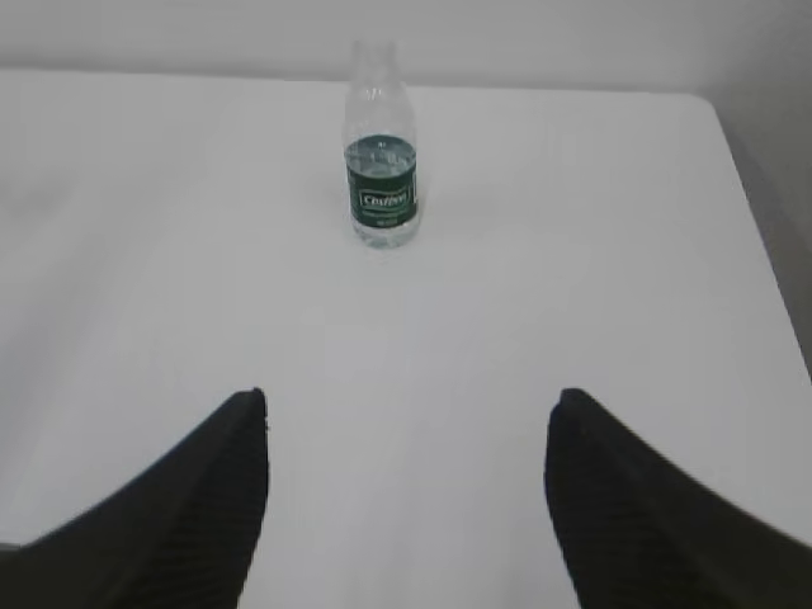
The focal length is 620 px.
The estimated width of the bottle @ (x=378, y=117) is 5.5cm.
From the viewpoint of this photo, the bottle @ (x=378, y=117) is 45.8cm away.
